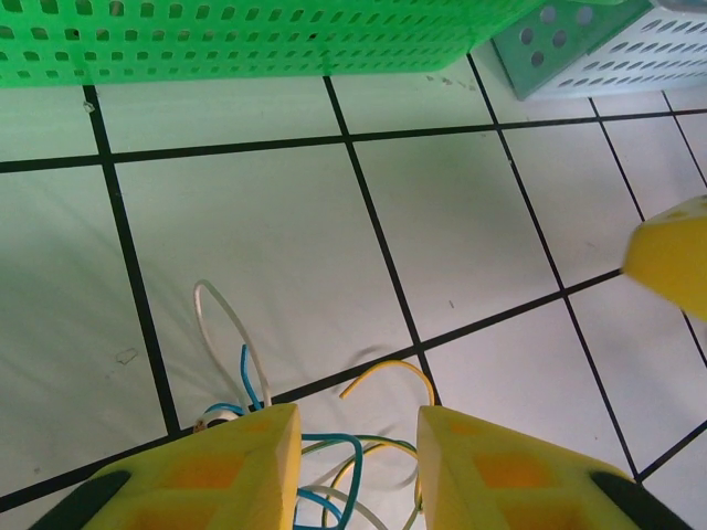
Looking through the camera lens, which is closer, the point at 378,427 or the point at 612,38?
the point at 378,427

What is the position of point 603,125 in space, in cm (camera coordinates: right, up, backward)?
(17.2, 9.7, -29.6)

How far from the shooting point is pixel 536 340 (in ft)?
0.709

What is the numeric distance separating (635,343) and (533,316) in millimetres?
78

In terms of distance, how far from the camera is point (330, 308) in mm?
175

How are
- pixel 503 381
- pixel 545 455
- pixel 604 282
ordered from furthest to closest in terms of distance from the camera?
pixel 604 282 → pixel 503 381 → pixel 545 455

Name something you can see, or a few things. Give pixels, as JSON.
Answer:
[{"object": "cables", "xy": [359, 462]}]

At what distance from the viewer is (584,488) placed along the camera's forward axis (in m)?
0.060

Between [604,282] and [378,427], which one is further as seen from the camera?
[604,282]

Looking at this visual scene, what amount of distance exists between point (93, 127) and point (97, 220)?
0.035 meters

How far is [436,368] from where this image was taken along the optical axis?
188 mm

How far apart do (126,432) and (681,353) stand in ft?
0.981

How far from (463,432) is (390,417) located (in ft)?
0.323

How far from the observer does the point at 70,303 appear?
13.8 centimetres

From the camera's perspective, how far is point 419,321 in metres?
0.191

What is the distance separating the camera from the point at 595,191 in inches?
10.67

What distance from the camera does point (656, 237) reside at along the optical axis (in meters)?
0.120

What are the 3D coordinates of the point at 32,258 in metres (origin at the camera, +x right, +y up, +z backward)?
(-0.101, 0.003, -0.137)
